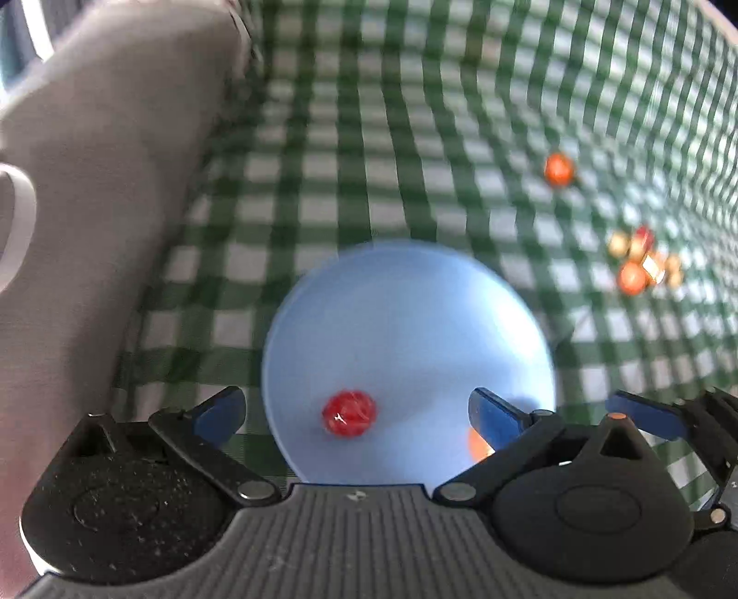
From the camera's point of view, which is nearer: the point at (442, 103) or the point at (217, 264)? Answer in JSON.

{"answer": "point at (217, 264)"}

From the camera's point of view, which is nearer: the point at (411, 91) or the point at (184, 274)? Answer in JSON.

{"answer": "point at (184, 274)"}

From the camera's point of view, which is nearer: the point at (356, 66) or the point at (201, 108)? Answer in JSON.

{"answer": "point at (201, 108)"}

